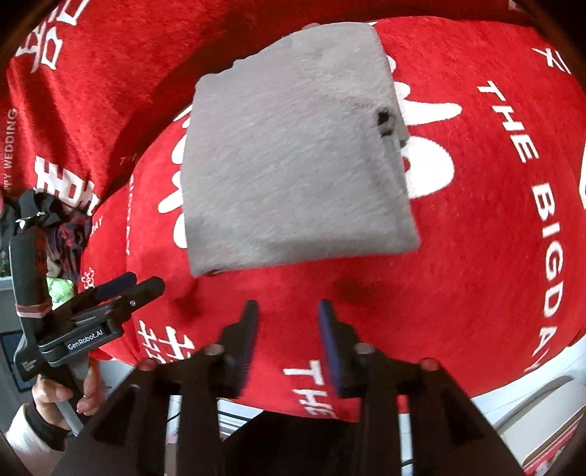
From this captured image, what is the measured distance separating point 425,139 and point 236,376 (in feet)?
0.683

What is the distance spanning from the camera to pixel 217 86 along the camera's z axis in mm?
217

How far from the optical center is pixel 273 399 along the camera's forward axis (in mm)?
225

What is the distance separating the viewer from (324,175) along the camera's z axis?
14.9 centimetres

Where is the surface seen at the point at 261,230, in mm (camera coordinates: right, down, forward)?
(-21, -14, 168)

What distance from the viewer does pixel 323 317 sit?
106 mm

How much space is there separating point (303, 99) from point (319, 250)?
127 mm

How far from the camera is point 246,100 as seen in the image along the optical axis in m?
0.187

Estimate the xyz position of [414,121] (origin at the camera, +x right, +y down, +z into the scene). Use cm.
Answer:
(11.0, -11.4, 15.4)

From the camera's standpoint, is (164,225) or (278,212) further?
(164,225)

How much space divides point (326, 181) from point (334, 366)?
0.382 feet

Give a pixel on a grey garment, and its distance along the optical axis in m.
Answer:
(293,157), 0.160 m

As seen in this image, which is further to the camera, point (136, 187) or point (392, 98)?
point (136, 187)

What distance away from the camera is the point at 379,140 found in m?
0.130

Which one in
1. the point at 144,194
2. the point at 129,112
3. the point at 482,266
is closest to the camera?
the point at 482,266

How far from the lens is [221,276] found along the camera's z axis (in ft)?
0.777

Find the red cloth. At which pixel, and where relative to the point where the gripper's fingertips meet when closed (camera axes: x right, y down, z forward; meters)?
(476, 256), offset (0.144, -0.032, 0.002)

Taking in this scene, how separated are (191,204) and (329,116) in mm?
145

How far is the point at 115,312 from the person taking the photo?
134 millimetres
